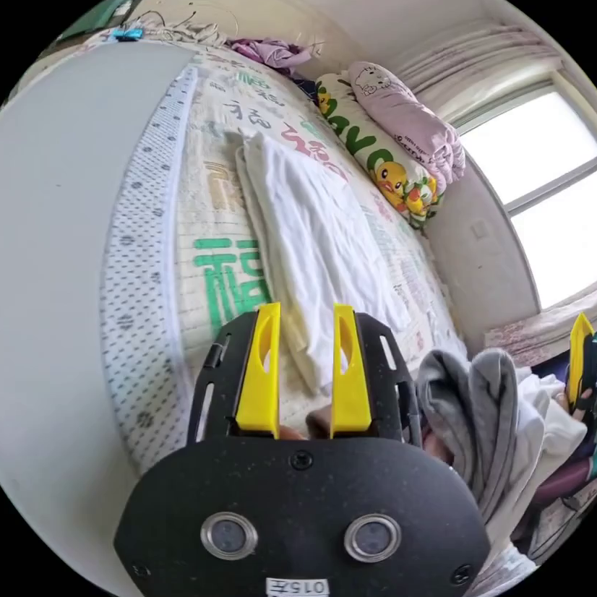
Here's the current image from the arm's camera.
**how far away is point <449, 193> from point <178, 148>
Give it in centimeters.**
Close to 144.0 cm.

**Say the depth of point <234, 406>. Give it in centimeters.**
6.5 cm from the camera.

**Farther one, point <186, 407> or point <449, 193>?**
Point <449, 193> sits farther back.

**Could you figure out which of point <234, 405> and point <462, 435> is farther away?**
Point <462, 435>.

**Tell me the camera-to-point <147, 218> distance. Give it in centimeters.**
Roughly 13.3 cm from the viewpoint.

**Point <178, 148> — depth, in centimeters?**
Approximately 17.4 cm.

